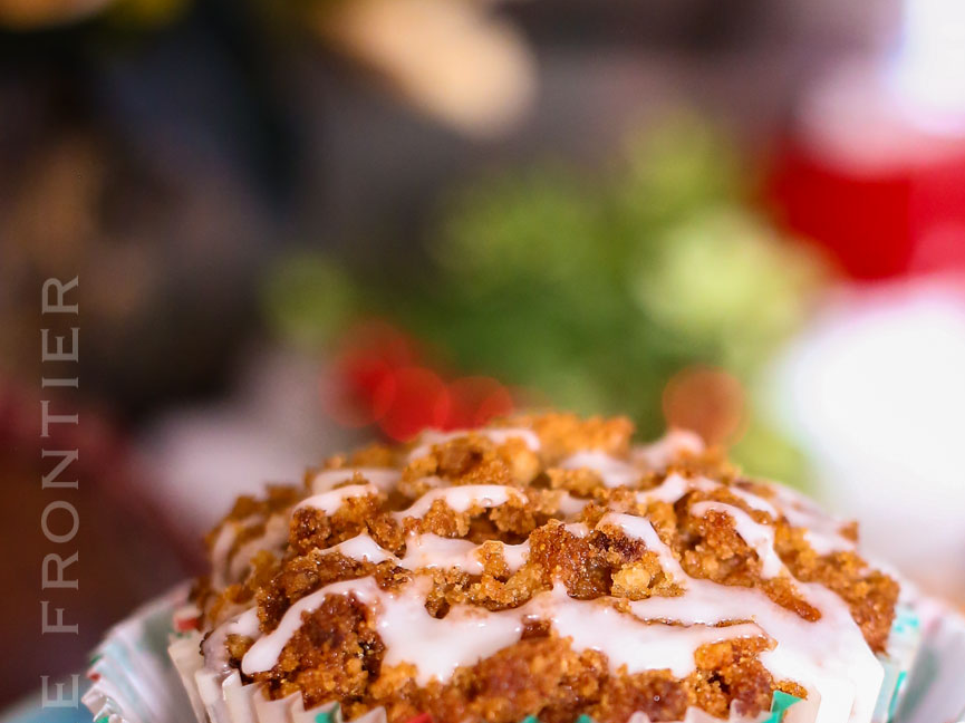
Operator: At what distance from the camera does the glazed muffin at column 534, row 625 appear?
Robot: The z-distance from the camera to the glazed muffin at column 534, row 625 is 232 mm.
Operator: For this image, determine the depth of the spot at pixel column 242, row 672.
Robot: The distance from the camera to the spot at pixel column 242, row 672 is 236 mm.
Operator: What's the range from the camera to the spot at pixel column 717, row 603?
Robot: The spot at pixel column 717, row 603 has a depth from the camera of 238 mm.
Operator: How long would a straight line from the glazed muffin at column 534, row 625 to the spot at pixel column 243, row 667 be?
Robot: The actual distance between the glazed muffin at column 534, row 625 and the spot at pixel column 243, row 667 is close to 28 mm.
